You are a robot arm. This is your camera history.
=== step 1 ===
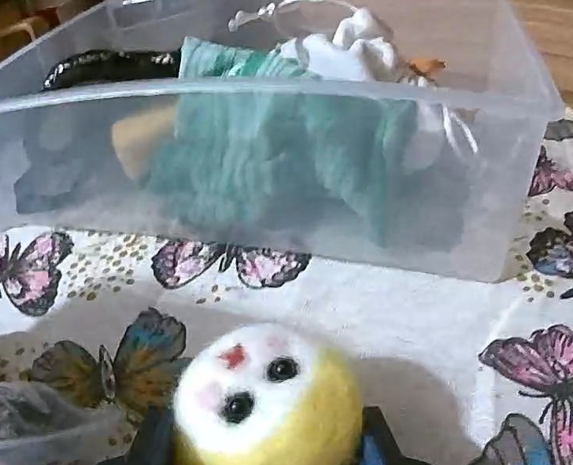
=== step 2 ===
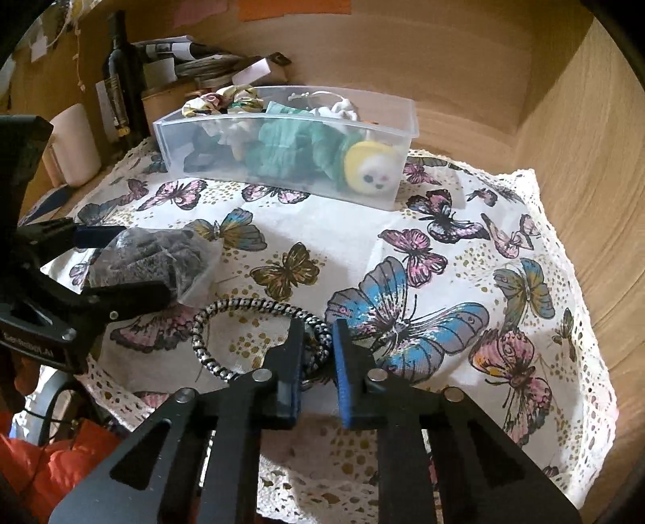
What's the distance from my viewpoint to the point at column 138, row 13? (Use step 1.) 29.0 centimetres
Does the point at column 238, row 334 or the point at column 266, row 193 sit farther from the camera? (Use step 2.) the point at column 266, row 193
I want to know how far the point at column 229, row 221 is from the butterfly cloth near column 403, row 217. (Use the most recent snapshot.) 14.1 centimetres
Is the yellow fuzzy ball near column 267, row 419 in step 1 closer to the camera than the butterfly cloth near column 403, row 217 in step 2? yes
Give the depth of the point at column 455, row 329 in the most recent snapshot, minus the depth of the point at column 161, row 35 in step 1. -19.6 centimetres
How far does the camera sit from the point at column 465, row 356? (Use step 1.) 14.3 centimetres
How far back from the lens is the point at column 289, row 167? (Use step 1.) 15.9 centimetres
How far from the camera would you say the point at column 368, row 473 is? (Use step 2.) 7.8 centimetres
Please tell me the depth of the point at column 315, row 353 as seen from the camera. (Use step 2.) 11.5 centimetres
